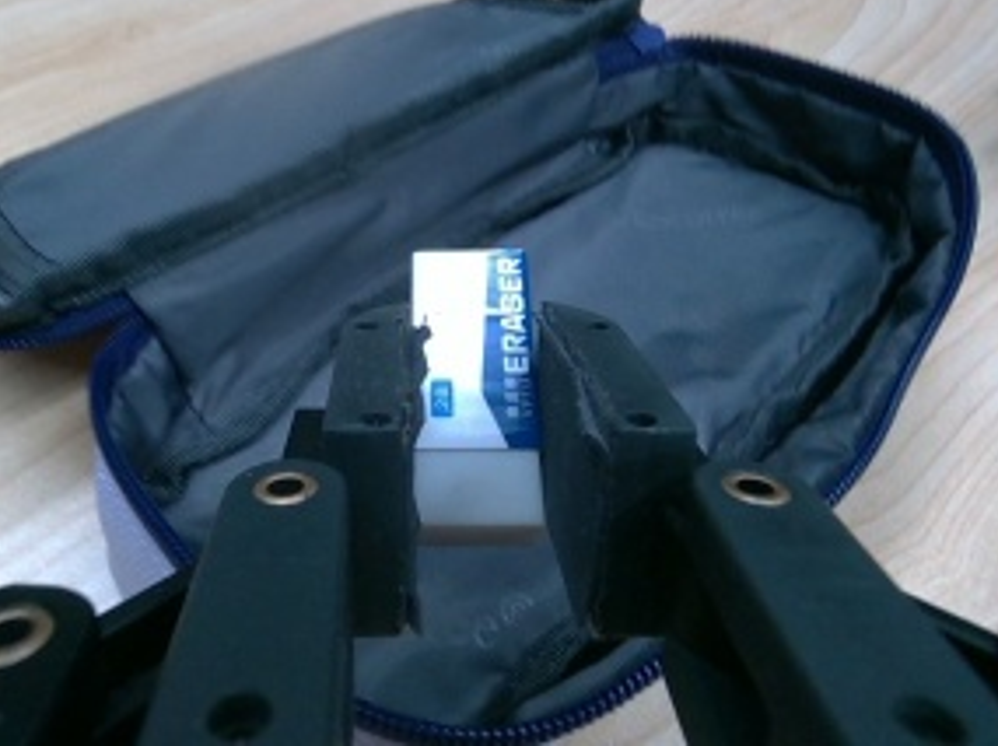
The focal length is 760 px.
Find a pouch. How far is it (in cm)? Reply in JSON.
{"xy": [730, 194], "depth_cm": 23.0}
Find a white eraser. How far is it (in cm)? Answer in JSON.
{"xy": [477, 495], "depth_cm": 9.1}
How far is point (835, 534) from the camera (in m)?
0.06
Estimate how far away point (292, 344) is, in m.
0.19
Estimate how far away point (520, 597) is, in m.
0.16
